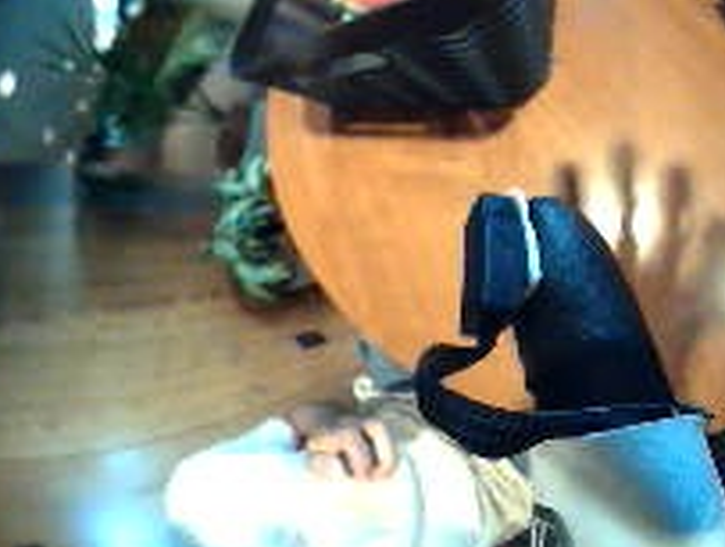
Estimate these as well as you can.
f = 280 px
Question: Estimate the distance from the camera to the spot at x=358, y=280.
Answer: 31.8 cm

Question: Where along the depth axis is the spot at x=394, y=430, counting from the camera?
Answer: 39.7 cm

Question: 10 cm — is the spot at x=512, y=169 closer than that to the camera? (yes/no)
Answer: no

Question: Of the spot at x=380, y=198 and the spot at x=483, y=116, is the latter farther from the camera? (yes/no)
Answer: no

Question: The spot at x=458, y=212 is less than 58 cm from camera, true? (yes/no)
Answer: yes

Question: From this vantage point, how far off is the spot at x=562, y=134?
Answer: 17.0 cm

